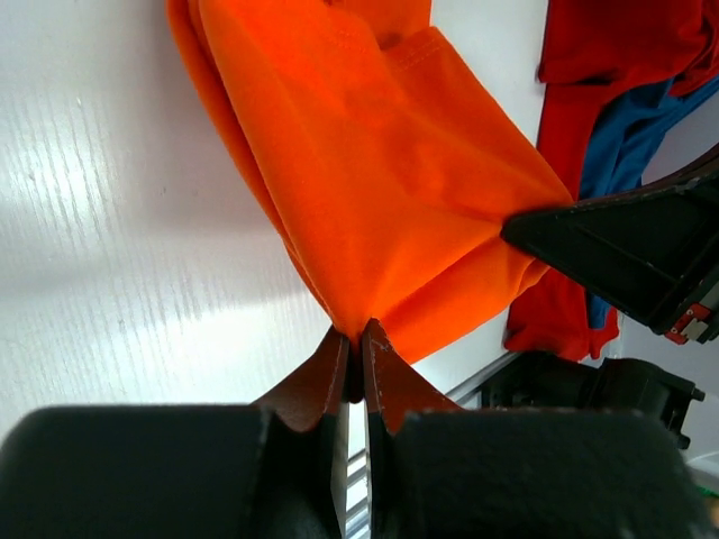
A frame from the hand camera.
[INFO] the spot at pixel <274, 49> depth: 0.195 m.
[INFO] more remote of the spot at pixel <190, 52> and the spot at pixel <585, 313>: The spot at pixel <585, 313>.
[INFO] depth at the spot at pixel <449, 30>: 0.324 m.
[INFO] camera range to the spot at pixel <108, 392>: 0.216 m.
